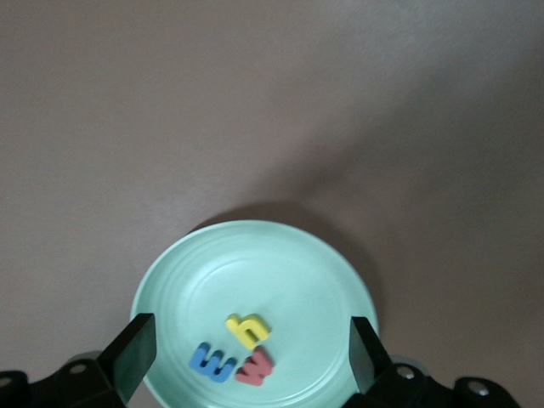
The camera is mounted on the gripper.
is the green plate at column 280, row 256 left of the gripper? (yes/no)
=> No
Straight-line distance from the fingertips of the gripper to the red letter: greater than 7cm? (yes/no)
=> Yes
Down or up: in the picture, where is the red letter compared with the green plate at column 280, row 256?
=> Down
